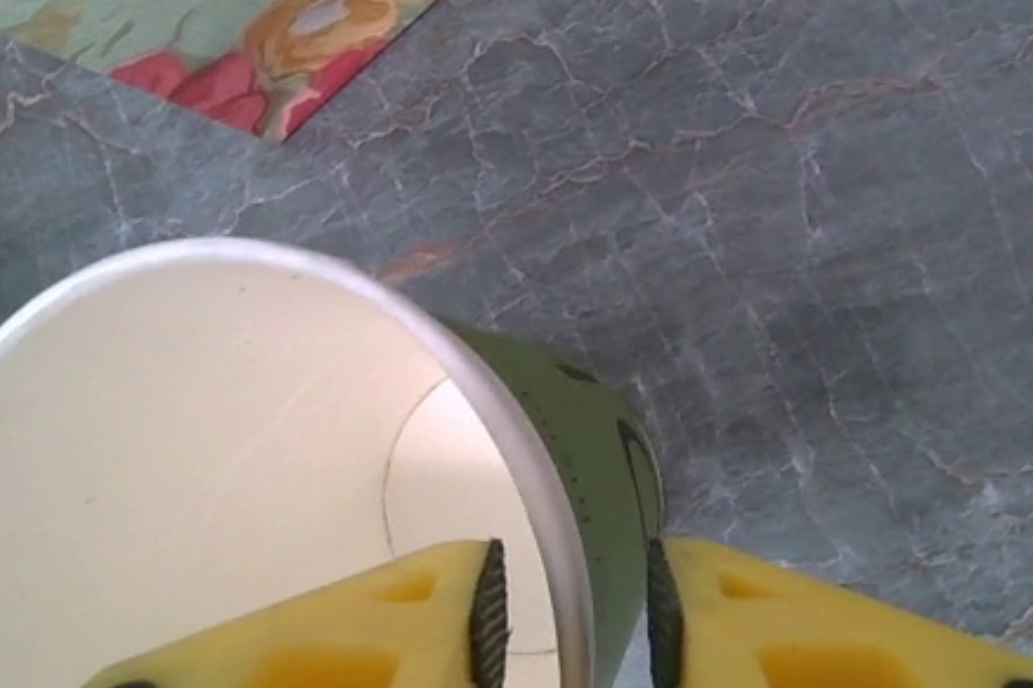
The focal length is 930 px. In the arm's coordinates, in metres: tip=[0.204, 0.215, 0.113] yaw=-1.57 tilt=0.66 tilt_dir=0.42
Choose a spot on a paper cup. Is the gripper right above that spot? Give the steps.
Paper cup: pixel (216, 429)
Where the gripper would land: (578, 581)
Offset right in the picture ≈ -0.063 m
Offset up in the picture ≈ 0.012 m
Picture right, in the arm's axes = (cos(yaw), sin(yaw)) = (cos(-1.57), sin(-1.57)) = (0.001, -1.000)
Picture up, in the arm's axes = (-sin(yaw), cos(yaw)) = (1.000, 0.001)
Move = offset right × picture right + offset up × picture up = -0.063 × (0.001, -1.000) + 0.012 × (1.000, 0.001) = (0.012, 0.063) m
New position = tip + move = (0.204, 0.215) + (0.012, 0.063) = (0.216, 0.278) m
Length of the move = √(0.012² + 0.063²) = 0.064 m
Lined up (within 0.02 m)? 0.064 ≥ 0.02, so no
